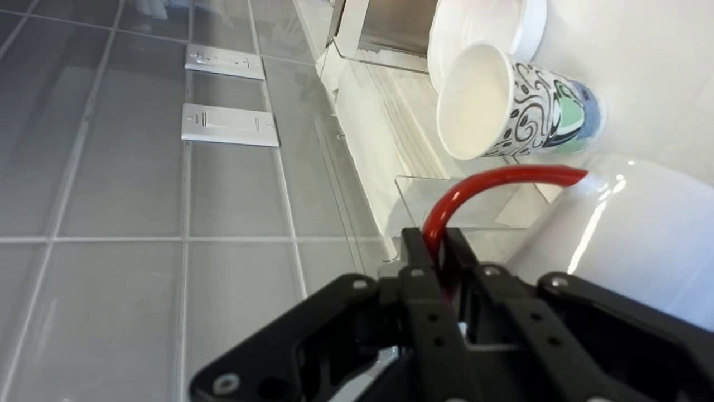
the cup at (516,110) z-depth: 28 centimetres.
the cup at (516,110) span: 12 centimetres.
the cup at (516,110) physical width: 7 centimetres.
